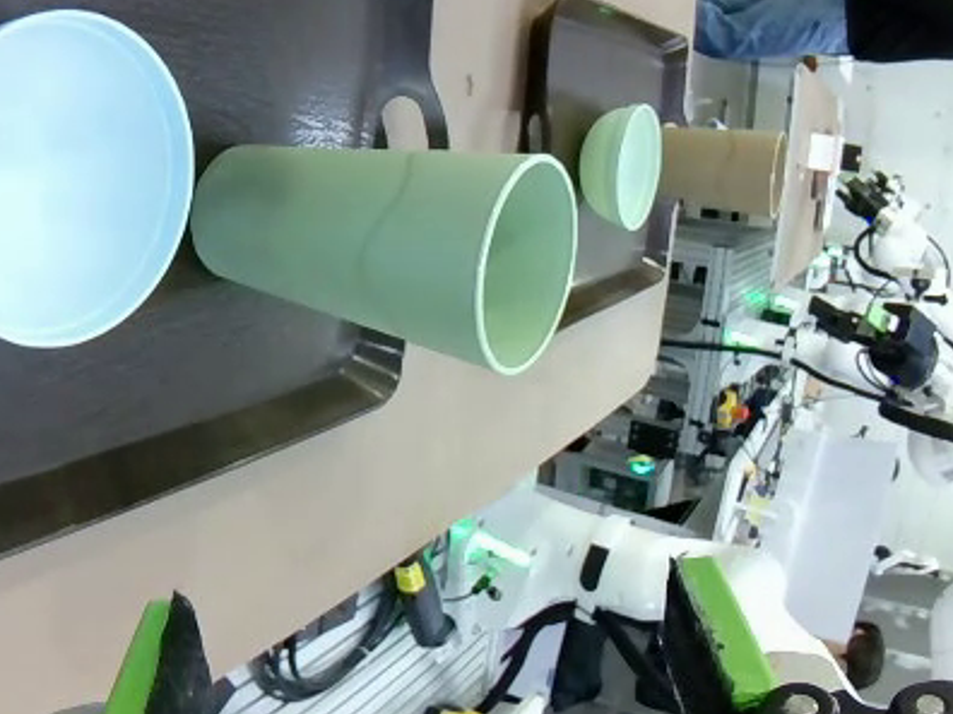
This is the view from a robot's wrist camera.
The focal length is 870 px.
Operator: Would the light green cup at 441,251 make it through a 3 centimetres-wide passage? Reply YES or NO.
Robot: NO
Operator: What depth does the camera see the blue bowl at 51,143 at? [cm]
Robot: I'd say 31 centimetres.
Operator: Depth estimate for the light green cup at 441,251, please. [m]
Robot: The camera is 0.32 metres from the light green cup at 441,251.
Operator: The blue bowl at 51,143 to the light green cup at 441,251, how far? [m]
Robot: 0.15 metres
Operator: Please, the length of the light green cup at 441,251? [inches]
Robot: around 7 inches
